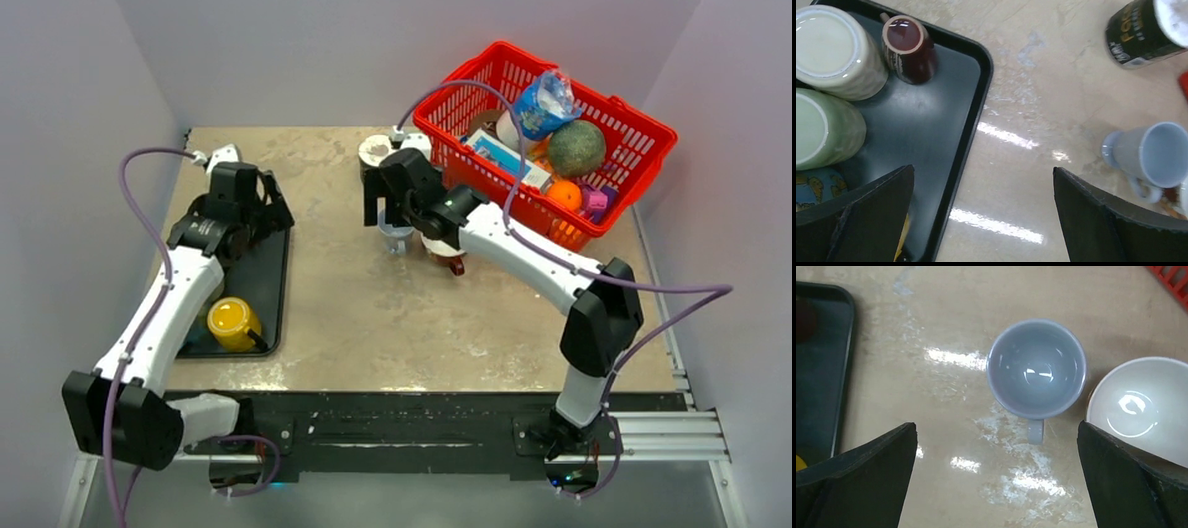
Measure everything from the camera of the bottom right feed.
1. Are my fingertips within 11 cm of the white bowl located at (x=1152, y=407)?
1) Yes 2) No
2)
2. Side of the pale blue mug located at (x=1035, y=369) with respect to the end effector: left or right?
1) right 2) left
1)
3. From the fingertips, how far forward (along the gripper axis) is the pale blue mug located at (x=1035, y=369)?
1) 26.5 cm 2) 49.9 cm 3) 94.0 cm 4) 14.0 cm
4)
